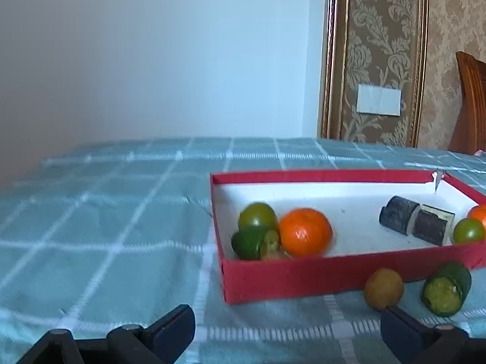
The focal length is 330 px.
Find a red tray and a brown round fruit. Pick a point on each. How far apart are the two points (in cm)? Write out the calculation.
Red tray: pixel (342, 274), depth ≈ 22.3 cm
Brown round fruit: pixel (383, 288), depth ≈ 20.9 cm
Difference across the image ≈ 2.6 cm
Depth difference = 22.3 - 20.9 = 1.4 cm
Distance = sqrt(difference across the image^2 + depth difference^2) = sqrt(2.6^2 + 1.4^2) = 3.0 cm
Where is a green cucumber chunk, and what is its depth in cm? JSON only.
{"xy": [447, 289], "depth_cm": 20.7}
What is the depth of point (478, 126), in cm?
108.1
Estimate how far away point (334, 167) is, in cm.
53.9
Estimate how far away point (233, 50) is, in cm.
82.9
